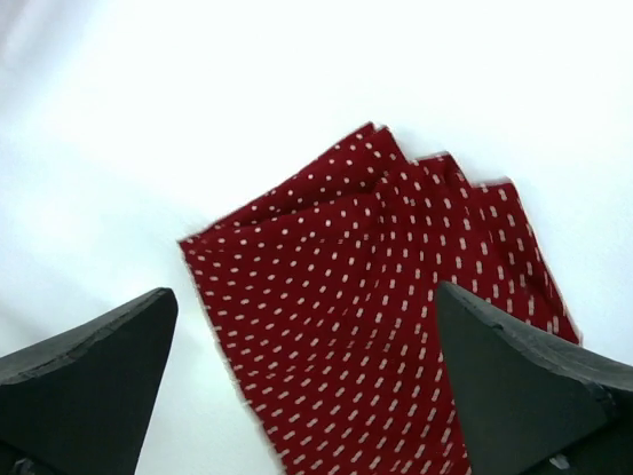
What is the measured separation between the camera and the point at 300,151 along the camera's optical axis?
33.0 cm

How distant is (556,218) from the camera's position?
290 millimetres

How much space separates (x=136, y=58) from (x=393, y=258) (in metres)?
0.26

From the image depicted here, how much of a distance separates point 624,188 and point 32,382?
1.062 feet

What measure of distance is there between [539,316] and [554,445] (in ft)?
0.76

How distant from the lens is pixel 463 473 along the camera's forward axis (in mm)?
289

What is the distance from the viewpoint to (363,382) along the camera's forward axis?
0.30 meters

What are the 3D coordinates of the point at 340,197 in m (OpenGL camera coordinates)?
(0.016, 0.027, -0.304)

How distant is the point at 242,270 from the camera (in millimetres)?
320

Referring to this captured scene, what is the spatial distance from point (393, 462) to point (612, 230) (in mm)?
206

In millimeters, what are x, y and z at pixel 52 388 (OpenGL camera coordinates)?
(-48, -27, -82)

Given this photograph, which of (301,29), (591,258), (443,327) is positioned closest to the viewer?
(443,327)

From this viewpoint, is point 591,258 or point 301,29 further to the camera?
point 301,29

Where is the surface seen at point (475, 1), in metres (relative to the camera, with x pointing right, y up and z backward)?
(0.109, 0.162, -0.306)

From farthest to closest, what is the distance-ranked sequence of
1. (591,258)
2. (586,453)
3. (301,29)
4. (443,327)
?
(301,29), (591,258), (443,327), (586,453)

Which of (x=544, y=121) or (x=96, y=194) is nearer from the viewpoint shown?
(x=544, y=121)

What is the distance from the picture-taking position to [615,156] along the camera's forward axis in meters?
0.28

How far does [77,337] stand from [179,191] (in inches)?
10.36

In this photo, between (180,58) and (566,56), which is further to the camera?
(180,58)

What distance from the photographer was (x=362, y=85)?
322 mm

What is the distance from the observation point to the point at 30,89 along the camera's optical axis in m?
0.39

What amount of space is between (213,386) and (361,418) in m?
0.11

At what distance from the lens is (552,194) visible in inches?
11.47
